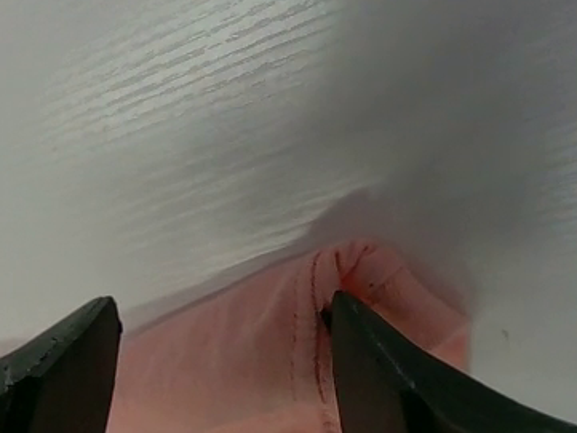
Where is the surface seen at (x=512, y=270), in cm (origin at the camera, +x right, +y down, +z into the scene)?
(5.5, 1.4, 16.0)

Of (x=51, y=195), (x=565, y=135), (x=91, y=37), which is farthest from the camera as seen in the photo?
(x=51, y=195)

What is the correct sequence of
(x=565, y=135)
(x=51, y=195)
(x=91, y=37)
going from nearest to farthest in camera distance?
(x=565, y=135) → (x=91, y=37) → (x=51, y=195)

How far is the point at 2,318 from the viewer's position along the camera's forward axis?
0.223 meters

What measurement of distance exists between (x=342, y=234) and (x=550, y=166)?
2.07 inches

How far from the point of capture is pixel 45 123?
7.12 inches

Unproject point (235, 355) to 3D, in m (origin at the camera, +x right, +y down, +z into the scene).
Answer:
(-0.016, 0.043, 0.192)

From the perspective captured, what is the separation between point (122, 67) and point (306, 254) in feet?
0.231

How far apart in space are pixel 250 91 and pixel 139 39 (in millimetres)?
32

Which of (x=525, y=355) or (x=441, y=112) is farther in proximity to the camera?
(x=525, y=355)

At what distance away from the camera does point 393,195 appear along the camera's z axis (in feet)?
0.527

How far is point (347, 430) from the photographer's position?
0.132m

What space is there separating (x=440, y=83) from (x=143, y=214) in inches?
3.60

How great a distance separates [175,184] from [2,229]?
70 mm

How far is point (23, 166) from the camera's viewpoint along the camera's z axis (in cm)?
19.0

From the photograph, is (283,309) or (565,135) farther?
(283,309)

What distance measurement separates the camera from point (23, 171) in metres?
0.191

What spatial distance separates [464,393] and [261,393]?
0.383ft

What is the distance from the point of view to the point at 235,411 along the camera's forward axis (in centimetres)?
20.3

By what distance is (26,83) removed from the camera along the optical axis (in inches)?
6.95

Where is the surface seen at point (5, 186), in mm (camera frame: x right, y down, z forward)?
(-90, -10, 195)

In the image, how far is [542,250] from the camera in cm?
15.6
